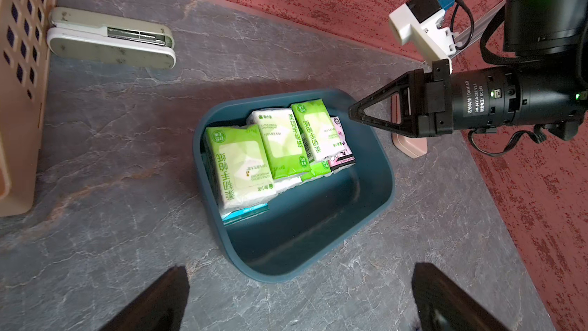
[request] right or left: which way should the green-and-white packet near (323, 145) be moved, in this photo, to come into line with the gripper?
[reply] Left.
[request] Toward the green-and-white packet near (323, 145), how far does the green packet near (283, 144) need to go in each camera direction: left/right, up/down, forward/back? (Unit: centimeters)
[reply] Right by 4.6 cm / down by 0.2 cm / forward by 3.2 cm.
